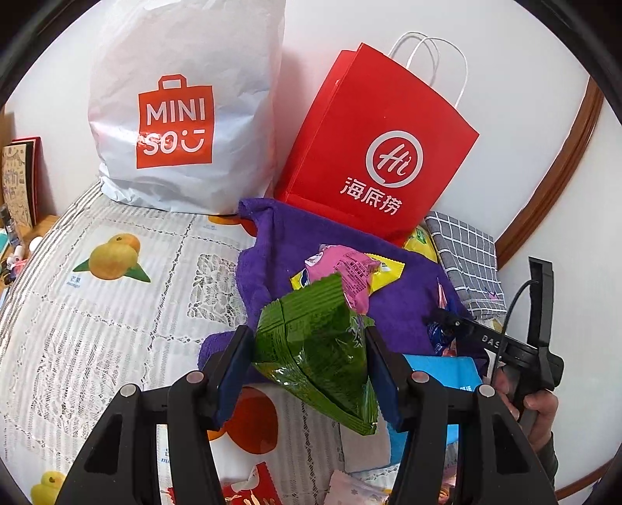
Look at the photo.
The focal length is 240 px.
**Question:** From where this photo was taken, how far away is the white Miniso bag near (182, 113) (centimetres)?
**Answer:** 17.6 centimetres

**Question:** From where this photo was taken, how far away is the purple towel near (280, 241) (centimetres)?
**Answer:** 29.6 centimetres

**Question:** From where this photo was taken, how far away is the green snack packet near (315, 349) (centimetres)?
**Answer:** 8.6 centimetres

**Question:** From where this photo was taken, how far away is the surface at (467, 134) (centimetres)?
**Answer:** 24.9 centimetres

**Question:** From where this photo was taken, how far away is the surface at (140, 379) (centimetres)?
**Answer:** 12.6 centimetres

